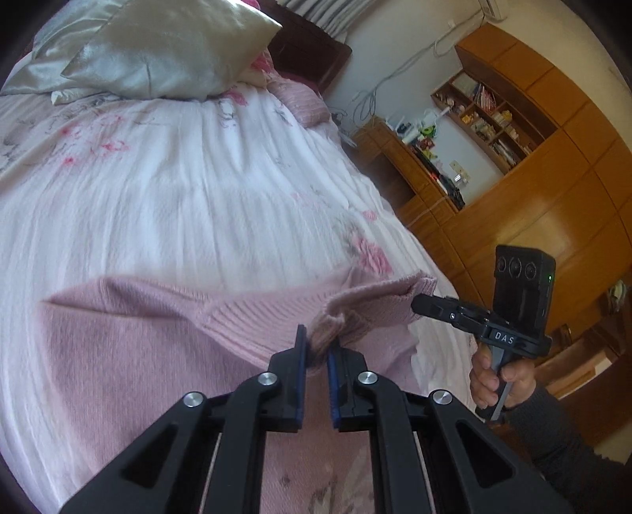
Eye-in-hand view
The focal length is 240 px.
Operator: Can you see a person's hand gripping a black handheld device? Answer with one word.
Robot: Yes
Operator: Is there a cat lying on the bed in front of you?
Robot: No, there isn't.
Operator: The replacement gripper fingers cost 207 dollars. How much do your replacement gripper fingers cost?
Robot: 207 dollars
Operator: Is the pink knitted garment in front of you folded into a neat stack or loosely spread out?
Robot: It is loosely spread out on the bed.
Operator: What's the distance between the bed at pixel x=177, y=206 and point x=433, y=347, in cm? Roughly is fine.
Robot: 54 centimetres.
